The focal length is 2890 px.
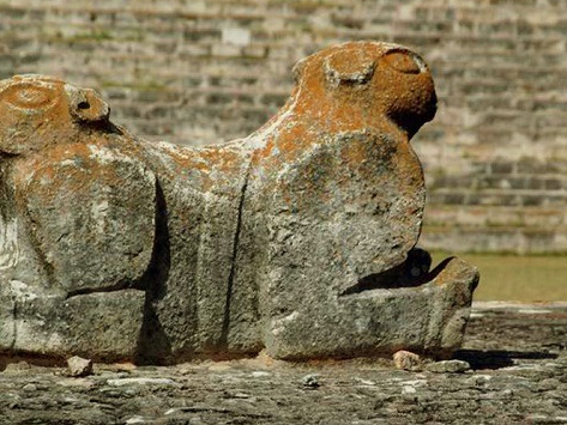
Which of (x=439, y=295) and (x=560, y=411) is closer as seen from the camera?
(x=560, y=411)

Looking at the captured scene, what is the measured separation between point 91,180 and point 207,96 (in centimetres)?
2066

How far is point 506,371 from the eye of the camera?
553 inches

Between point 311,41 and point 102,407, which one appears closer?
point 102,407

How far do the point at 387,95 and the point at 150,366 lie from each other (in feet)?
6.03

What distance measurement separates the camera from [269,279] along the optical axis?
45.2ft

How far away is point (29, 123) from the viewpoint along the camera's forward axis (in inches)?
530

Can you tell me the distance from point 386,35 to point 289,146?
73.9 feet

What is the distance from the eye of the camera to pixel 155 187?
13.5 metres

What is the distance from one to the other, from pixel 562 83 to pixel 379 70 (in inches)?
824

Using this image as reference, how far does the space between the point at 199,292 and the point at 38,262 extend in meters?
0.86

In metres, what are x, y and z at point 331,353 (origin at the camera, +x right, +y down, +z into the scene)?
(0.23, 0.68, 13.81)

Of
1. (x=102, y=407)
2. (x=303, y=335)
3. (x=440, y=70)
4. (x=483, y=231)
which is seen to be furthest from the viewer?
(x=440, y=70)

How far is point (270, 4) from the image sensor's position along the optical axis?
37424mm

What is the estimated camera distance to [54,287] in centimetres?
1324

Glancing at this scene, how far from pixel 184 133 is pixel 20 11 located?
418 cm

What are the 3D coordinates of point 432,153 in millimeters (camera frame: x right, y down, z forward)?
(1702, -672, 33046)

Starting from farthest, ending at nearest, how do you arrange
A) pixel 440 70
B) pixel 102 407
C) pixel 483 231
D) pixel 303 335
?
1. pixel 440 70
2. pixel 483 231
3. pixel 303 335
4. pixel 102 407

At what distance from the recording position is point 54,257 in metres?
13.2

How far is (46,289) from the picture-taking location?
43.5 feet

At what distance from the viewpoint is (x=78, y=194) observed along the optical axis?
43.6 feet

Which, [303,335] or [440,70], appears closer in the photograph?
[303,335]

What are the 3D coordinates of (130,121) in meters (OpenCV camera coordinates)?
(-1.75, -1.04, 32.89)
